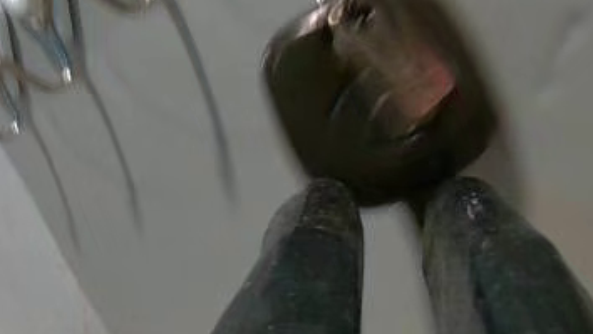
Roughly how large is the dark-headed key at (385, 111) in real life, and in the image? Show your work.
True span ≈ 3.5 cm
Edges: (341, 1), (418, 193)
Span in the image = √((418 - 341)² + (193 - 1)²) = 207 px
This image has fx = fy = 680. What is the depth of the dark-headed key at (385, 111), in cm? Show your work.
Distance = focal length × true span / span in the image = 680 × 3.5 / 207 = 11.5 cm
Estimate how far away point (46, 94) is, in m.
0.219
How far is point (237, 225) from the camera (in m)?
0.168
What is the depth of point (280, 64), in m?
0.123
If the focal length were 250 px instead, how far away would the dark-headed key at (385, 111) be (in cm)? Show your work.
Distance = focal length × true span / span in the image = 250 × 3.5 / 207 = 4.2 cm
